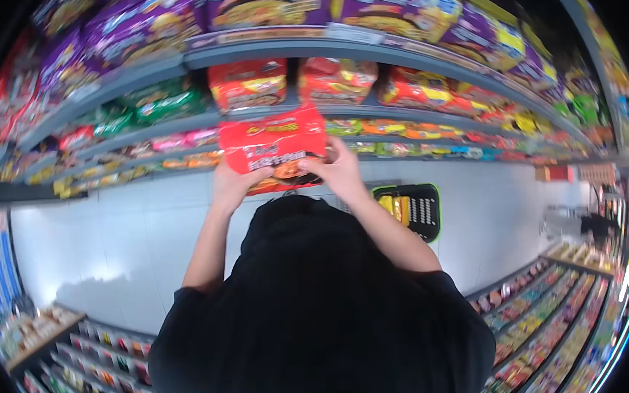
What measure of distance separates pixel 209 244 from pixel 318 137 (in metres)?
0.293

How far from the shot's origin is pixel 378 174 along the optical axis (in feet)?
5.471

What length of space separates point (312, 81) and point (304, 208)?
33.4 centimetres

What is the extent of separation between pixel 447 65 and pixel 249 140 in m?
0.488

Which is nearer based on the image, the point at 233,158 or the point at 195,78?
the point at 233,158

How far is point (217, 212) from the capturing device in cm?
40.3

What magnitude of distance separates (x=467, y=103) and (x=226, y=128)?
0.772m

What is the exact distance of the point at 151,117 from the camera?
20.26 inches

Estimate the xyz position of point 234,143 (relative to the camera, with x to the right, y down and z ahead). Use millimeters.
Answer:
(-150, -101, 396)

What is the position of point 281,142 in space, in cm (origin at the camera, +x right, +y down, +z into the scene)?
(-6.1, -9.8, 40.2)

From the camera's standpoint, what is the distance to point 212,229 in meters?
0.398

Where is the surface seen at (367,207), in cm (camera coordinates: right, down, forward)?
(10.3, 2.1, 42.7)

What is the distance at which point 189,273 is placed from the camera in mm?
390

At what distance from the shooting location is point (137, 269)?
1434 millimetres

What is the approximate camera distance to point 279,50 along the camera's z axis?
412 millimetres

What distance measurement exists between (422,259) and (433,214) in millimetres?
1069

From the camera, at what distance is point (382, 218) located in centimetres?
42.2

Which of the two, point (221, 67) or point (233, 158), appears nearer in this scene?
point (233, 158)

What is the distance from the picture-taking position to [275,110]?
0.630 metres

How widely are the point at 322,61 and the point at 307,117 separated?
18.5cm
